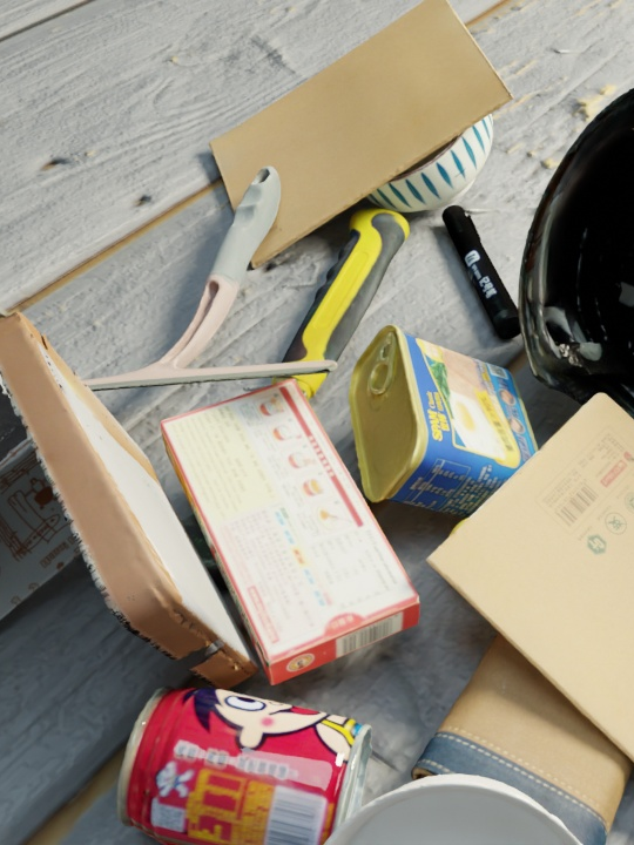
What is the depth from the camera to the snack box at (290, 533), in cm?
54.0
